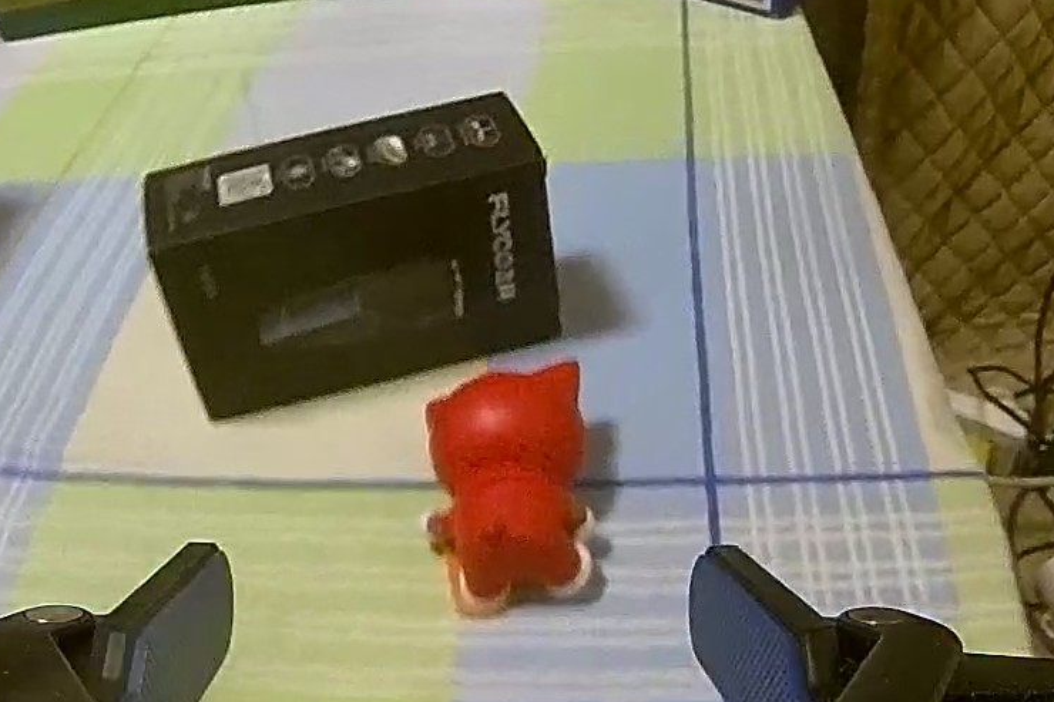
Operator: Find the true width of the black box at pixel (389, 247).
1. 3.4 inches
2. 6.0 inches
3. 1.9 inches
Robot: 1
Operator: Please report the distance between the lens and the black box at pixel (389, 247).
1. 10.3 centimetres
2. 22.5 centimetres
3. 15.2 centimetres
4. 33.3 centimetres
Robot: 4
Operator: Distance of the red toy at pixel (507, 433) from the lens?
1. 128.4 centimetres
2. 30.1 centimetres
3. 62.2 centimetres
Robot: 2
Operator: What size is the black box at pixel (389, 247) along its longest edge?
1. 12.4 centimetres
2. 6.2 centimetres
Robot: 1
